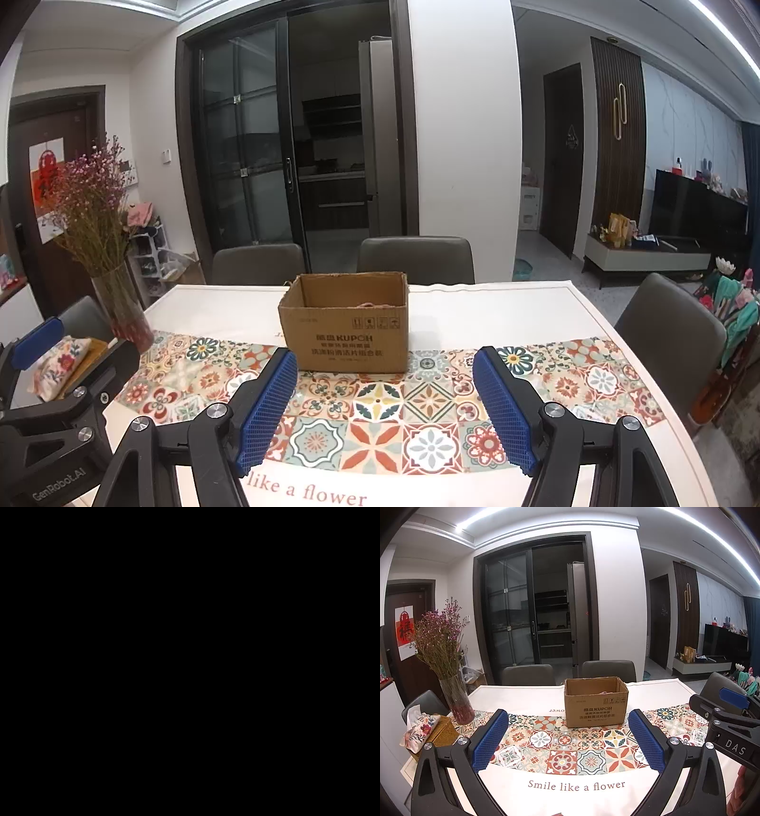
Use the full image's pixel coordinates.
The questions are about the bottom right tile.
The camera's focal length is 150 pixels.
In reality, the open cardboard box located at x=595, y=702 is 228 millimeters wide.
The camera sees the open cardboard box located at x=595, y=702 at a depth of 497 millimeters.
